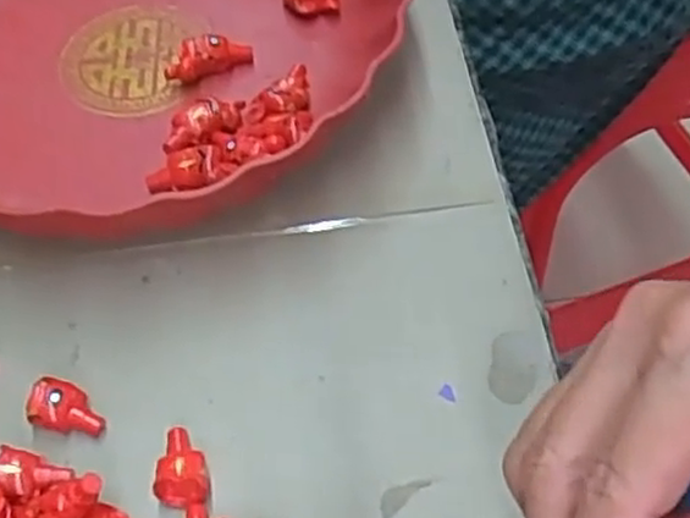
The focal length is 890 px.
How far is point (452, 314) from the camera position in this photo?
12.75 inches

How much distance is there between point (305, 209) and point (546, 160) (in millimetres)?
436

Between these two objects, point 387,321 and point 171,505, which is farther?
point 387,321

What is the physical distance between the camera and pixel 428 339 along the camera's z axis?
0.319 metres

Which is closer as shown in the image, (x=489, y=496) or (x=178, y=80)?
(x=489, y=496)

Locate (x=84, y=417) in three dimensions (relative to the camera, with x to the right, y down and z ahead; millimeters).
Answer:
(-88, 54, 301)

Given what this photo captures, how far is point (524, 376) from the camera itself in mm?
307

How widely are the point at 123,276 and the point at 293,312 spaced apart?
68 millimetres

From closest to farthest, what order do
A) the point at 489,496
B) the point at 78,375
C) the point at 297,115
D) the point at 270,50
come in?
the point at 489,496 → the point at 78,375 → the point at 297,115 → the point at 270,50

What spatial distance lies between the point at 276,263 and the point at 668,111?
1.780 feet

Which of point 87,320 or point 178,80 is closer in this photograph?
point 87,320

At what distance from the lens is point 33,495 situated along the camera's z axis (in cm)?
28.4

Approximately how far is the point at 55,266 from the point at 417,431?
0.156 m

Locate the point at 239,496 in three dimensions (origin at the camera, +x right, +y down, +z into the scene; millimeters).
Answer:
(-34, 77, 289)

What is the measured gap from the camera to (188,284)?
1.107 feet

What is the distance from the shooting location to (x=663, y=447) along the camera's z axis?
184 millimetres

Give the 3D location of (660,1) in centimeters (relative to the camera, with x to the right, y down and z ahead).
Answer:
(21.3, -17.4, 59.7)

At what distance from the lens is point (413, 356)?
0.315 m

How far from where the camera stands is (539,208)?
0.808 meters

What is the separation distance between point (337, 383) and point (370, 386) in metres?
0.012

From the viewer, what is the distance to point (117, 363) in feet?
1.051

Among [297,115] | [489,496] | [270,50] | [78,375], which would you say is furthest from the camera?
[270,50]

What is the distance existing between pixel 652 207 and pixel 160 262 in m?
0.993
